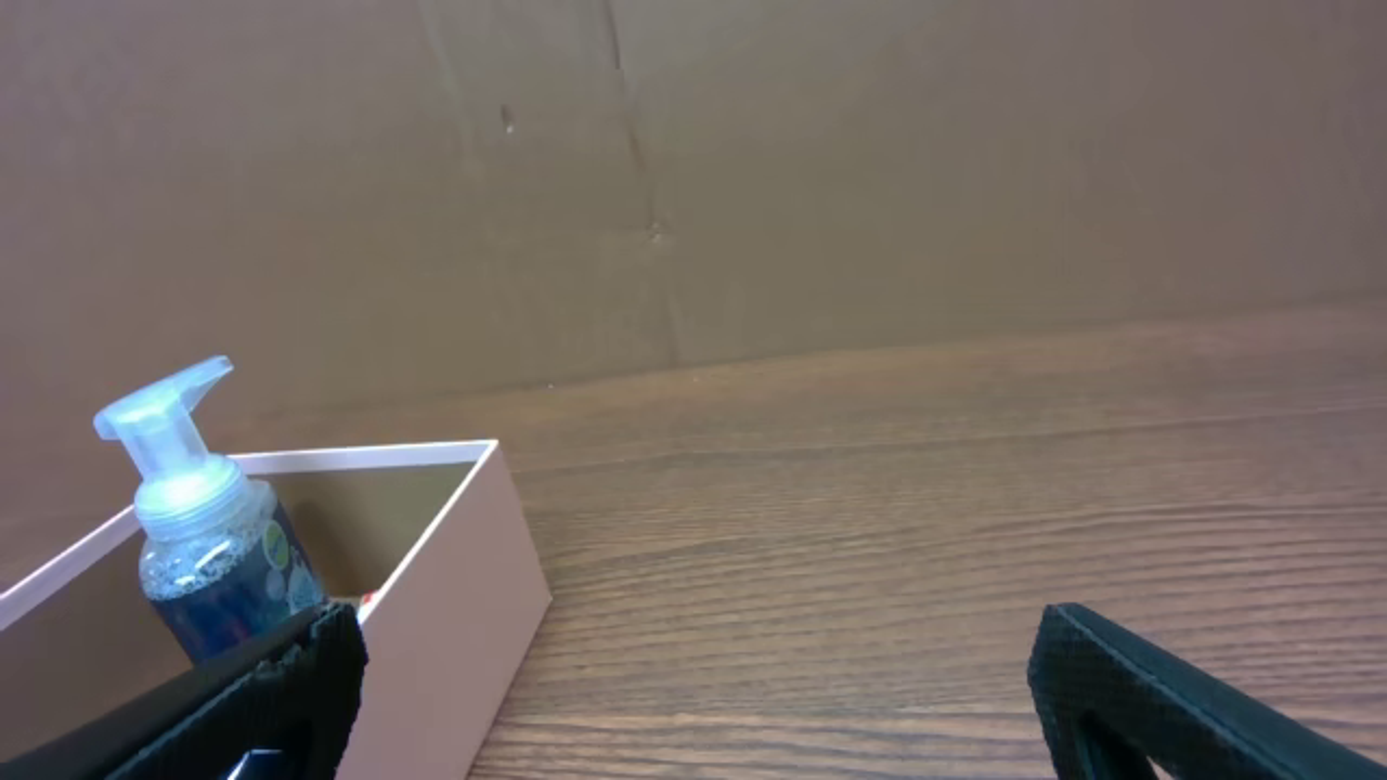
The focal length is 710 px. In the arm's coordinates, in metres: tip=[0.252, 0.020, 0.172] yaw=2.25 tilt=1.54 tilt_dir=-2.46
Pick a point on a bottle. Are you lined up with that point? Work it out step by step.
Bottle: pixel (228, 581)
Going straight down, the gripper lands: below the picture
Offset right in the picture ≈ -0.219 m
Offset up in the picture ≈ 0.164 m
Picture right, in the arm's axes = (cos(yaw), sin(yaw)) = (cos(2.25), sin(2.25)) = (-0.628, 0.778)
Picture up, in the arm's axes = (-sin(yaw), cos(yaw)) = (-0.778, -0.628)
Move = offset right × picture right + offset up × picture up = -0.219 × (-0.628, 0.778) + 0.164 × (-0.778, -0.628) = (0.010, -0.273) m
Target = tip + move = (0.252, 0.020) + (0.010, -0.273) = (0.262, -0.253) m
Length of the move = √(0.010² + (-0.273)²) = 0.273 m
Lined up (within 0.02 m)? 0.273 ≥ 0.02, so no
